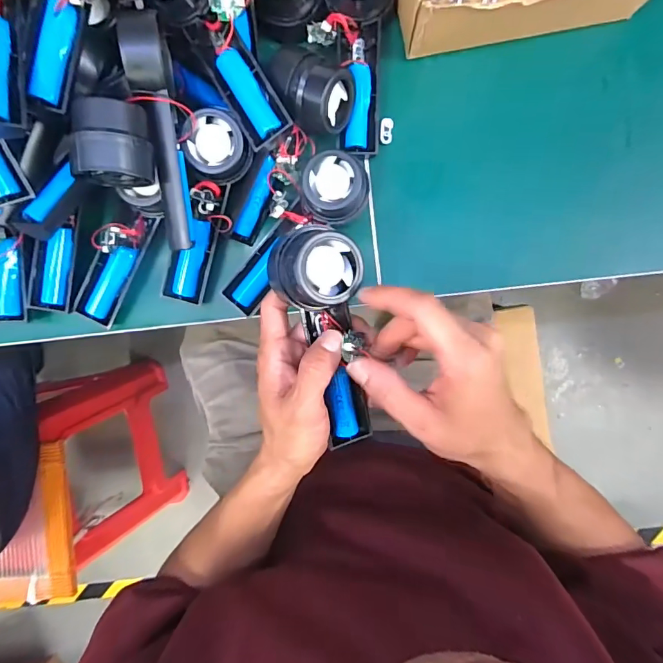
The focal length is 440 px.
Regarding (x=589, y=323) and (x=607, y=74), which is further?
(x=589, y=323)

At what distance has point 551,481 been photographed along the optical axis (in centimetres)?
32.1

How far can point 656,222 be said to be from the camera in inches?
15.57

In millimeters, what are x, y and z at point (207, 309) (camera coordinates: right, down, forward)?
(-114, -21, 406)

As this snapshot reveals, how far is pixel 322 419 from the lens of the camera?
30.1 centimetres

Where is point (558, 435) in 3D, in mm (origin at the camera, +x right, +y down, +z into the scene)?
(562, 257, 1090)

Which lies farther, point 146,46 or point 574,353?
point 574,353

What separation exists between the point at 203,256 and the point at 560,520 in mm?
354

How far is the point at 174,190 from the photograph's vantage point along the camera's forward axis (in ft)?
1.100

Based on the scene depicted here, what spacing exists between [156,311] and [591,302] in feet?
3.353

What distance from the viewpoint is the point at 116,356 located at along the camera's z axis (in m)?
1.117

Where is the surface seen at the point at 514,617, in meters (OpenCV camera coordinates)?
(0.105, 0.164, 0.251)

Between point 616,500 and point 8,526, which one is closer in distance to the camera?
point 8,526

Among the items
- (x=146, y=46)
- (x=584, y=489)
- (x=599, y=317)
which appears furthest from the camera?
(x=599, y=317)

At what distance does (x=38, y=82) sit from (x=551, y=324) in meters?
1.092

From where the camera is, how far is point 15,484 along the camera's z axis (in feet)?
1.949

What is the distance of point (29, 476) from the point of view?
0.621m

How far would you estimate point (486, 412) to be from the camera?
270 millimetres

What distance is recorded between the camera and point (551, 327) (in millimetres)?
1085

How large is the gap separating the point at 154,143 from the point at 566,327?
1.040 meters

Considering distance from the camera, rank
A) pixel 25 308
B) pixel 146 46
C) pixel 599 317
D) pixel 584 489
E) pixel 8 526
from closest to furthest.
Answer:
pixel 146 46, pixel 584 489, pixel 25 308, pixel 8 526, pixel 599 317

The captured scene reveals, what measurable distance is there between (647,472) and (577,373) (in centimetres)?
29.8

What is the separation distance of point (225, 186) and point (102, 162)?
98 millimetres
